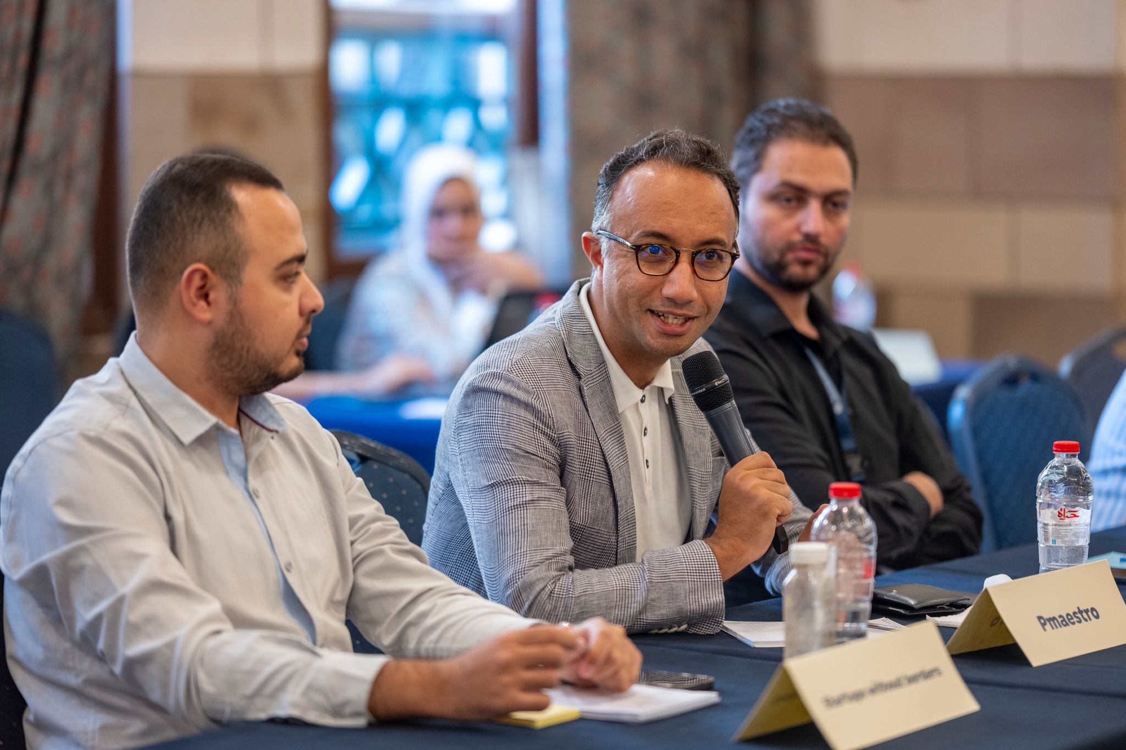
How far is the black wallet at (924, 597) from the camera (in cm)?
453.4
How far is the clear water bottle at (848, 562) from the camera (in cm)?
440.1
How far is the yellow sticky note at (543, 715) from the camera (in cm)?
414.9
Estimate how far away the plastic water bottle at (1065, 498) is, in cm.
475.7
